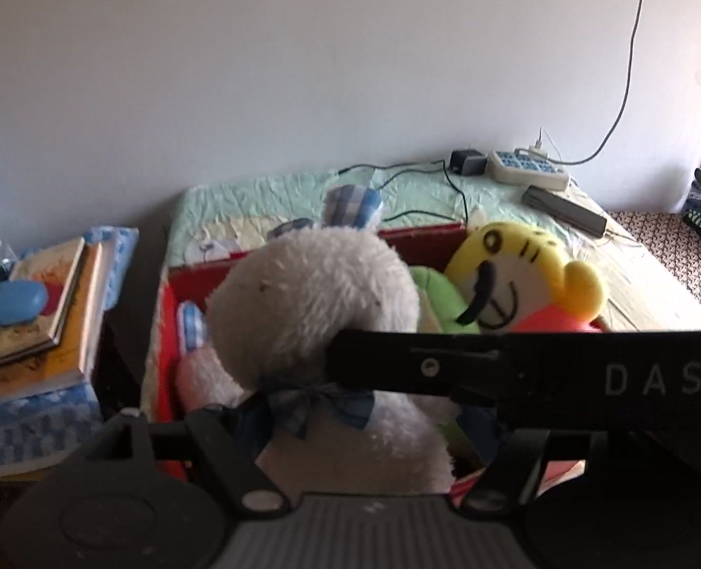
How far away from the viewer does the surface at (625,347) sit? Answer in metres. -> About 0.059 metres from the camera.
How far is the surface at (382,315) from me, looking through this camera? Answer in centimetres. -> Around 12.2 centimetres.
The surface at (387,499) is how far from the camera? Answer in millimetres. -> Maybe 61 millimetres.
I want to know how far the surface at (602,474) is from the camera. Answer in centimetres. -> Approximately 5.8 centimetres.
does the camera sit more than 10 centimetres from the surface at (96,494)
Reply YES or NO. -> NO
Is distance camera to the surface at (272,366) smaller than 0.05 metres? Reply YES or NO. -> NO
